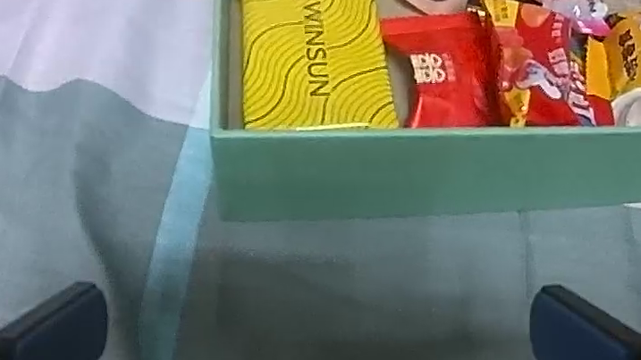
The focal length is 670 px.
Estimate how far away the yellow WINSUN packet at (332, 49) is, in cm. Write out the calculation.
Real span ~ 5.8 cm
Opposite edges: (242, 57), (382, 45)
Apparent span = sqrt((382 - 242)**2 + (57 - 45)**2) = 141 px
Distance from the camera = focal length * real span / apparent span = 670 * 5.8 / 141 = 27.6 cm
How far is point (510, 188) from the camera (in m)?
0.24
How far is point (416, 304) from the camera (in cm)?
23.5
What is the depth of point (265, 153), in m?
0.21
